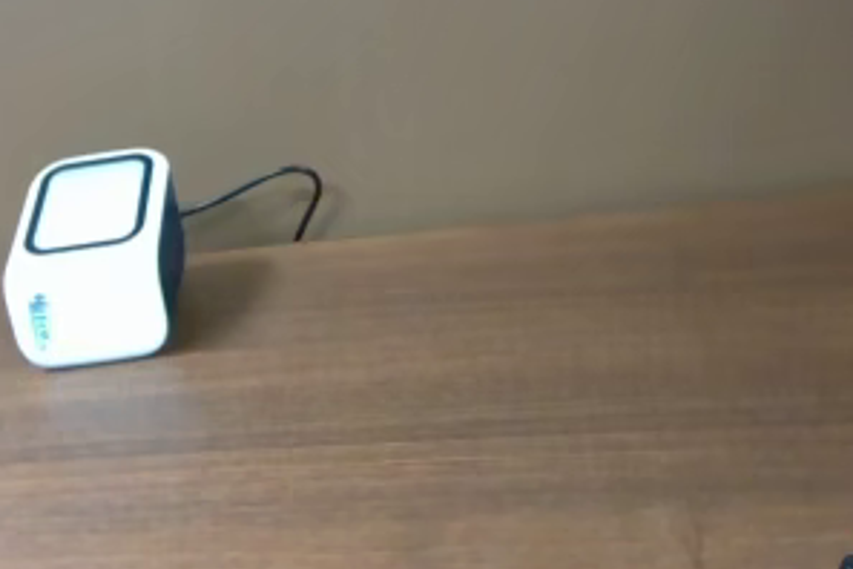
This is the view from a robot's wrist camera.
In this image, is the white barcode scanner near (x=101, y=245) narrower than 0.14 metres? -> yes
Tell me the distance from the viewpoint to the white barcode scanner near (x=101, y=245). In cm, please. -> 52.3
